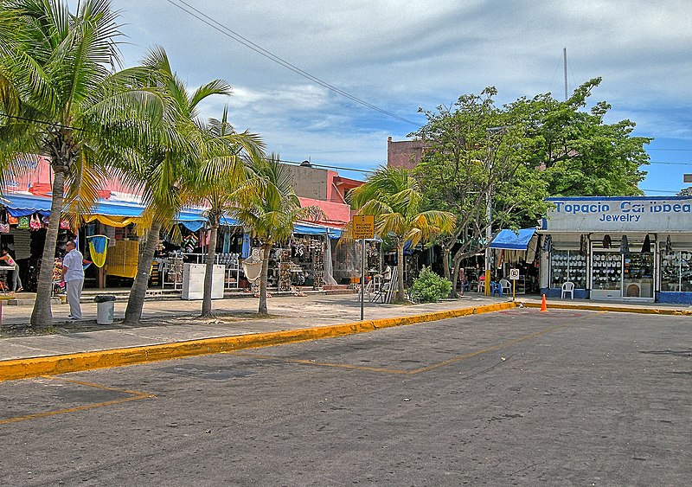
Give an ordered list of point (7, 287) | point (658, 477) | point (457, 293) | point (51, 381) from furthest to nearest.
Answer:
point (457, 293) > point (7, 287) > point (51, 381) > point (658, 477)

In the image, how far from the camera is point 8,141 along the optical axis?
40.1 feet

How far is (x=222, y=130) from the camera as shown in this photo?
53.4 ft

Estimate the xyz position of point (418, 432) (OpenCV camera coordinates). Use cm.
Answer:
(73, 190, 694)

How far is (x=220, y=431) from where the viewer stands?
679cm

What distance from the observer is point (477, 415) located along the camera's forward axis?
25.3 feet

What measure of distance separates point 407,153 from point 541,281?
85.4 feet

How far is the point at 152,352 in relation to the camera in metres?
11.5

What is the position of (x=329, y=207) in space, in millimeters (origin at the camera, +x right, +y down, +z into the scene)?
(-802, -1821, 34500)

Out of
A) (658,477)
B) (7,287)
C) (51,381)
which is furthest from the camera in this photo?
(7,287)

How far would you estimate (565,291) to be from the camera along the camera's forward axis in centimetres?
3253

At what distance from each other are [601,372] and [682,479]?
5.54 meters

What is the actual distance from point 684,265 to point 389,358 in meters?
23.6

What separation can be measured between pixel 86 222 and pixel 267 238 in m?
5.07

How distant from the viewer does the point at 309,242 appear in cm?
2922

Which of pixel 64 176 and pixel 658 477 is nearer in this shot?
pixel 658 477

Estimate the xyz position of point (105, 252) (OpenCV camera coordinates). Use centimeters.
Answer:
(-750, 27, 2150)

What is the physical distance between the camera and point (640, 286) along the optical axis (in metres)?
31.7

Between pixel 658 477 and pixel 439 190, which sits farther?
pixel 439 190

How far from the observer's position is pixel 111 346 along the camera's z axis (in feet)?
38.1

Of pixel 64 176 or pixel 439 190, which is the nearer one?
pixel 64 176

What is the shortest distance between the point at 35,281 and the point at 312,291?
1173 cm

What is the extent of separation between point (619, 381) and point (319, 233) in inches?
754
